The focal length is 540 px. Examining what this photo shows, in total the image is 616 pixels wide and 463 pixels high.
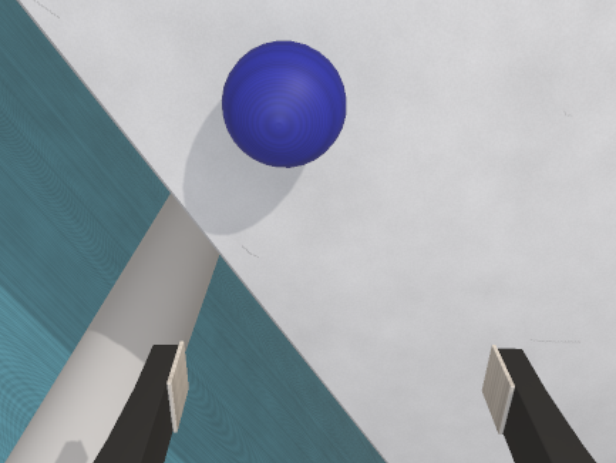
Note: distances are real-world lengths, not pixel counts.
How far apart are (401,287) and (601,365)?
0.334 feet

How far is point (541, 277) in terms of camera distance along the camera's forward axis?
22.3cm

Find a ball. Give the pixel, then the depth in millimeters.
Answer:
[283,104], 151 millimeters

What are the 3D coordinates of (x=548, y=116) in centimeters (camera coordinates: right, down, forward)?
(8.6, -4.1, 18.8)

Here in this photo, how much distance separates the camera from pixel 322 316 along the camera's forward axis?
0.238 metres

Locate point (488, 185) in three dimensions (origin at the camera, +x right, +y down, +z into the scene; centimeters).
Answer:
(6.9, -1.7, 20.3)

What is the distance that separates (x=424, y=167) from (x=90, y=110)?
2.513 ft

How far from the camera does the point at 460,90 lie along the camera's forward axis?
0.185m

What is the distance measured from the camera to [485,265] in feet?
0.725

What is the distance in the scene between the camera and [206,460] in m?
0.722

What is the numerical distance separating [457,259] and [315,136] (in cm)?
9.5

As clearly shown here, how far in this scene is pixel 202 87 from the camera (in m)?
0.189

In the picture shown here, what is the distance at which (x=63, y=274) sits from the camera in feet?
2.101

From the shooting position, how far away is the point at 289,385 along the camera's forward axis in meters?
1.023
